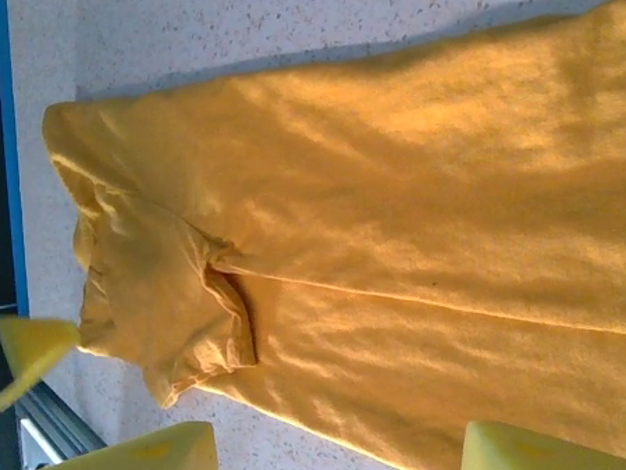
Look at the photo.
is the spot at pixel column 527, row 104 behind the spot at pixel column 283, row 205 depth-wise
Answer yes or no.
No.

How far is the spot at pixel column 413, row 346 from me, looking through this camera?
25.1 cm.

what is distance of the spot at pixel column 180, row 327 to the camera
39.0 cm.

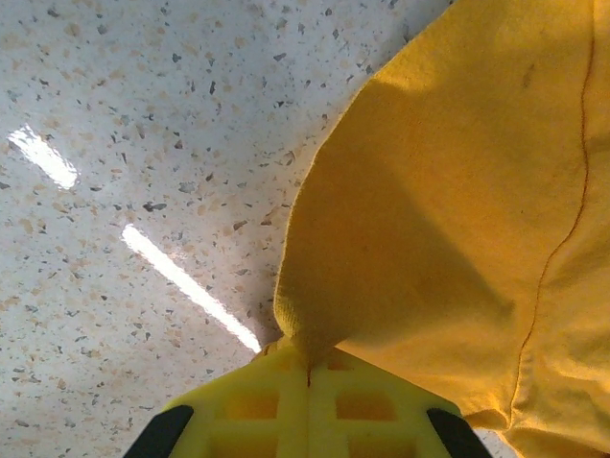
is the spot at pixel column 431, row 96 behind the spot at pixel column 409, row 277 depth-wise
Answer yes or no.
No.

How far is the spot at pixel column 132, row 259 from me, looking through this camera?
11.7 cm.

what is distance of the spot at pixel column 111, row 283 to the camera
11.9 cm.

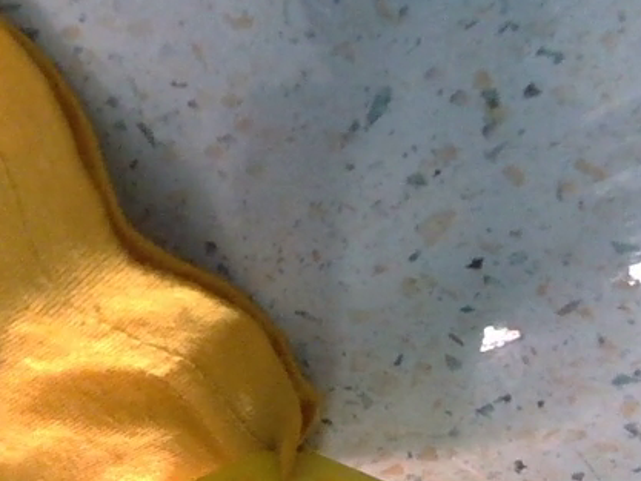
How far is the spot at pixel column 11, row 3 from me, looking through this camera?
7.1 cm.

what is distance of the spot at pixel column 292, row 266 to the camera
8.2 cm.

